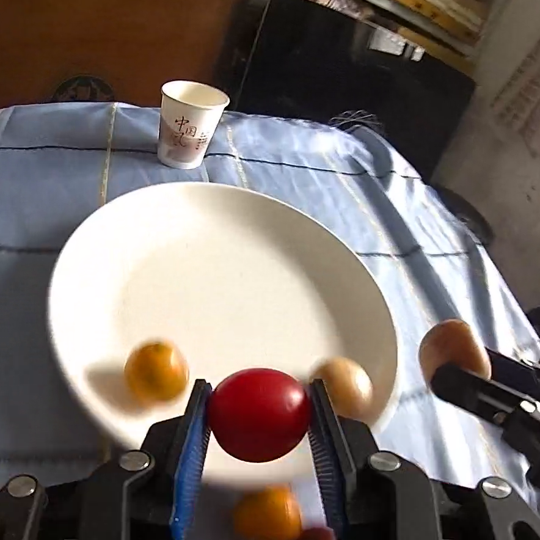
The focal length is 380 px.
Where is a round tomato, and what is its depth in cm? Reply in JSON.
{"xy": [258, 413], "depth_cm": 10.7}
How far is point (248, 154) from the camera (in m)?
0.461
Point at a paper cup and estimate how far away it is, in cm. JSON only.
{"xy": [193, 107], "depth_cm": 33.6}
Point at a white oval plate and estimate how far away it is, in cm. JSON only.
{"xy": [224, 272], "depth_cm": 31.2}
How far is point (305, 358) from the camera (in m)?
0.284
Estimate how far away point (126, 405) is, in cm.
20.2
